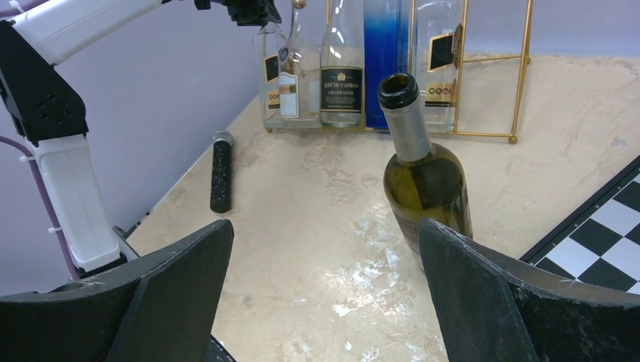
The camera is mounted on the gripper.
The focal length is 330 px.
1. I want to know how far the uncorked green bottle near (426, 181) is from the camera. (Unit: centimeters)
Approximately 27.9 cm.
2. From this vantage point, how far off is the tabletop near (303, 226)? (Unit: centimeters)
Approximately 56.6 cm.
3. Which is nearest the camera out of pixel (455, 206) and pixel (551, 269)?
Pixel (455, 206).
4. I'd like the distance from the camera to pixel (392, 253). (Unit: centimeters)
Approximately 47.2 cm.
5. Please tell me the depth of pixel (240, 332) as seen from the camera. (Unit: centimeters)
Approximately 49.1 cm.
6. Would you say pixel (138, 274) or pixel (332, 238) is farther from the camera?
Pixel (332, 238).
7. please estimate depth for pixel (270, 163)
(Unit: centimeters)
Approximately 70.2 cm.
